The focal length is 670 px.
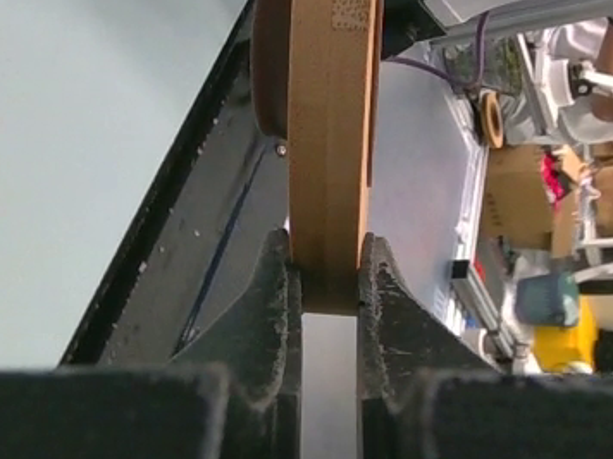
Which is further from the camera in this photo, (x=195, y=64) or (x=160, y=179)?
(x=195, y=64)

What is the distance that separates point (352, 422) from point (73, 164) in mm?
393

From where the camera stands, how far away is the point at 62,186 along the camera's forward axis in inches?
15.78

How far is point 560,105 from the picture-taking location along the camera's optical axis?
155.0 centimetres

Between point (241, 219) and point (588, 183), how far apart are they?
4.218 m

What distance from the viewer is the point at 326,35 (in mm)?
102

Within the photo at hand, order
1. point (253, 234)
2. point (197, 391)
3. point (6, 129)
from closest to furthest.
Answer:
point (197, 391) < point (6, 129) < point (253, 234)

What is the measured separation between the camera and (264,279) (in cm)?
11.3

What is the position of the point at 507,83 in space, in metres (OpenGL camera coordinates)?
(0.309, 0.226, -1.007)

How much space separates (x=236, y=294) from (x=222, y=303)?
0.018 m

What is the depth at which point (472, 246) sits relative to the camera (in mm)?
1065

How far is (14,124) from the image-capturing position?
1.230 feet

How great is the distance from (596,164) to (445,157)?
157.89 inches

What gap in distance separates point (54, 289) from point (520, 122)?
4.730 feet

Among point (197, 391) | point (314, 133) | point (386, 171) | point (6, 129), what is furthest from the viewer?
point (386, 171)

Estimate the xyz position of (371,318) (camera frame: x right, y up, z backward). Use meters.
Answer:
(0.009, -0.013, -0.097)

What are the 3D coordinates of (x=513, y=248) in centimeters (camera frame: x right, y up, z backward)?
(128.7, -11.4, -413.1)

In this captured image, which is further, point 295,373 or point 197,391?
point 295,373

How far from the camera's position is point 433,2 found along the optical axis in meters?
0.519

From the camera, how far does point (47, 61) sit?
394 millimetres

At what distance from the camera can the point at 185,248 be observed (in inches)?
19.19

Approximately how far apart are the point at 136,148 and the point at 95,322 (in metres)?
0.116

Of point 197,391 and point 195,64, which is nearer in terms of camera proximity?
point 197,391
